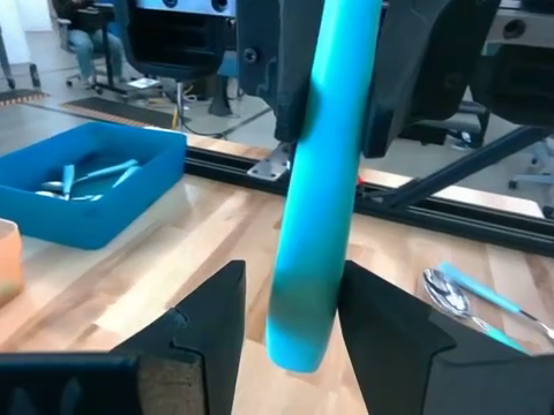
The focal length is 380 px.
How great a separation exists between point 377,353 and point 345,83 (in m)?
0.061

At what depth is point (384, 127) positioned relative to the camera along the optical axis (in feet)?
0.296

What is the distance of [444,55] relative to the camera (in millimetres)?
119

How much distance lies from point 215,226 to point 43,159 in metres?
0.281

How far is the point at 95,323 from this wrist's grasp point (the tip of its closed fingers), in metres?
0.287

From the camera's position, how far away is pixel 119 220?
0.442m

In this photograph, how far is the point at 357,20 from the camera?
88 mm

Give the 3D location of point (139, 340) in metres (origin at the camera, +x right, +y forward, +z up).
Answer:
(-0.023, 0.061, -0.022)

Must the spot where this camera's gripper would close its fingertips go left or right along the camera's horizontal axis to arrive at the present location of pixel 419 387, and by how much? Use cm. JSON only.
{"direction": "right", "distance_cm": 2.0}

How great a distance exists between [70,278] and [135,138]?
0.307 m

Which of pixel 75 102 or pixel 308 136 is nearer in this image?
pixel 308 136

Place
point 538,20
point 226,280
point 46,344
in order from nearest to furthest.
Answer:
point 226,280
point 538,20
point 46,344

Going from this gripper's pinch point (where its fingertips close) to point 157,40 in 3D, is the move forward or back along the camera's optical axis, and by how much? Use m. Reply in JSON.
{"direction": "forward", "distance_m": 0.053}

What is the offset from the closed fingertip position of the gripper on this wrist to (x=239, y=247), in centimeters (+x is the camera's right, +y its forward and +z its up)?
(-5.0, 34.1, -2.8)

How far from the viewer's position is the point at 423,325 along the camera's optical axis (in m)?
0.068

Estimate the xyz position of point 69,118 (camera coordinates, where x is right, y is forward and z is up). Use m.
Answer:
(-2.068, 3.611, 0.893)

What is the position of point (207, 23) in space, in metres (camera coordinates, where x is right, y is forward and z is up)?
(-0.029, 0.155, 0.077)

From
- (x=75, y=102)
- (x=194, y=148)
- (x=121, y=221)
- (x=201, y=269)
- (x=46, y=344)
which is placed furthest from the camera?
(x=75, y=102)

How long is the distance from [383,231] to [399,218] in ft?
0.122

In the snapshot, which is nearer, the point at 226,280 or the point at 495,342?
the point at 495,342

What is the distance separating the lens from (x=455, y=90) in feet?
0.416

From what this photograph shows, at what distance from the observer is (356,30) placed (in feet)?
0.288

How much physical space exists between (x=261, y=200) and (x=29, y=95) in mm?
4770

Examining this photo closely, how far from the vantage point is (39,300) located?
344 mm

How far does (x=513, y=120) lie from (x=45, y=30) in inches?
258.04

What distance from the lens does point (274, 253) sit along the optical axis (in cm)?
44.7

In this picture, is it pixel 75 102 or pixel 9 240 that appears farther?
pixel 75 102
